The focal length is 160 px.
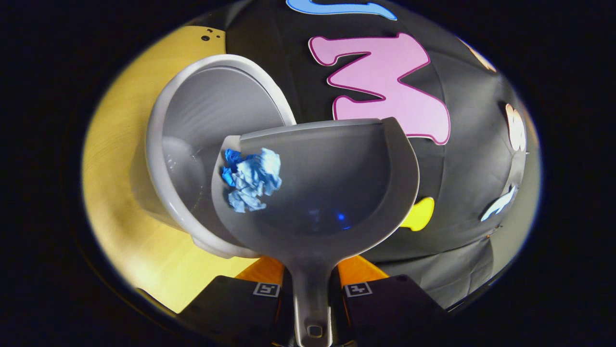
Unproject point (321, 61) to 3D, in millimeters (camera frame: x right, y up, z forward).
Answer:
(29, 316, 271)

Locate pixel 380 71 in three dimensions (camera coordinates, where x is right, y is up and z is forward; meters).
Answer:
(0.162, 0.272, 0.241)

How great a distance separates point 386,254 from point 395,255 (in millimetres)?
54

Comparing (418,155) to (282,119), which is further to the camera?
(418,155)

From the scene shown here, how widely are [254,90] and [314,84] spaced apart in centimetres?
20.9

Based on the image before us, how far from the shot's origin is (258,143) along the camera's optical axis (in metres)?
0.174

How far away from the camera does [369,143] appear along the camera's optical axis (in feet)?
0.524

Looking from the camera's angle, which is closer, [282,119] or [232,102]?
[232,102]

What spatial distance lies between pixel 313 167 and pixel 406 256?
2.482 ft

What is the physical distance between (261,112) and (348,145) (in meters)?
0.147

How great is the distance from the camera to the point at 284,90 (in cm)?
35.1

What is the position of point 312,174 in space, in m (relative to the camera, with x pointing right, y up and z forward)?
(0.004, 0.004, 0.164)

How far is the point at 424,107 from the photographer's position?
0.818ft

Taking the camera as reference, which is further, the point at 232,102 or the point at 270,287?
the point at 232,102

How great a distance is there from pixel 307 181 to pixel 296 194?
0.76 inches

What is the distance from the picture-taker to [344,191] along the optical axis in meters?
0.158

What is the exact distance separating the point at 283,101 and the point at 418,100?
0.302 meters

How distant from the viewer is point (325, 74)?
290mm

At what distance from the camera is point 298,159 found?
0.550ft

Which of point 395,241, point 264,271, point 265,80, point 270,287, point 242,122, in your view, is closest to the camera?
point 270,287

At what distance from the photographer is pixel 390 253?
0.564 metres

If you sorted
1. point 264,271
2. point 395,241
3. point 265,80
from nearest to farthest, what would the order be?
1. point 264,271
2. point 265,80
3. point 395,241

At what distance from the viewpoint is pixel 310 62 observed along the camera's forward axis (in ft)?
0.926
